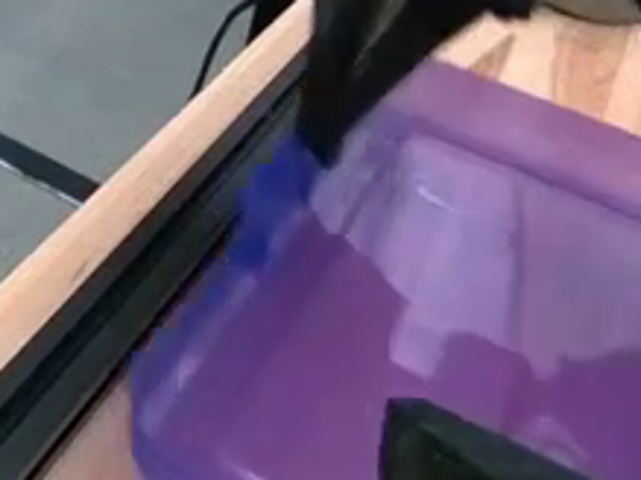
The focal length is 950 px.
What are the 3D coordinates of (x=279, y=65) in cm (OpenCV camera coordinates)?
(-1.7, -6.7, 37.5)

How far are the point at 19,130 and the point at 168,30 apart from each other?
0.543 metres

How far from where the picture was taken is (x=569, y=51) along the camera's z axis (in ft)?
1.592

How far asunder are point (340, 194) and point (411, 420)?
0.235 meters

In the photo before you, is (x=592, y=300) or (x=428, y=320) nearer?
(x=428, y=320)

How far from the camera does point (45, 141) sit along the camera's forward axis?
1.685m

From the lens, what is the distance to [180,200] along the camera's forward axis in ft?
0.942

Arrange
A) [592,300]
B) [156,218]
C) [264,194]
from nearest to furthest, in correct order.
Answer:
[156,218] → [264,194] → [592,300]

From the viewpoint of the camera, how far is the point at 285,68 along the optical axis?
36.8 centimetres

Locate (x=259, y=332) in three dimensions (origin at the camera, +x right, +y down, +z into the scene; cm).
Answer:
(-1.8, 2.7, 27.6)

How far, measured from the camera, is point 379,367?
28.3 cm

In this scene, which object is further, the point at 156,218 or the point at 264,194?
the point at 264,194

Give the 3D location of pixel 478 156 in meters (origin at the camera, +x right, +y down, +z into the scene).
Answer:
(0.055, -0.030, 0.374)

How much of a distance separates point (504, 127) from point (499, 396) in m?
0.118

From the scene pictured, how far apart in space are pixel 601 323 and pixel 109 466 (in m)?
0.174

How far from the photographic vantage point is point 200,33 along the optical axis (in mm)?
2137

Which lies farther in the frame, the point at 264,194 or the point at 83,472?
the point at 264,194

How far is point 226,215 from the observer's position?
0.297 m

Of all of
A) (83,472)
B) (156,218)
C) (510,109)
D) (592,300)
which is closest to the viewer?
(83,472)

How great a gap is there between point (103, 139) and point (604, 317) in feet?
4.951

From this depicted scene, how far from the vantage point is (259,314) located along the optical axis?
11.06 inches

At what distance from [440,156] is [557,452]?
0.422ft

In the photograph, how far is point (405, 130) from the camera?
0.373 m
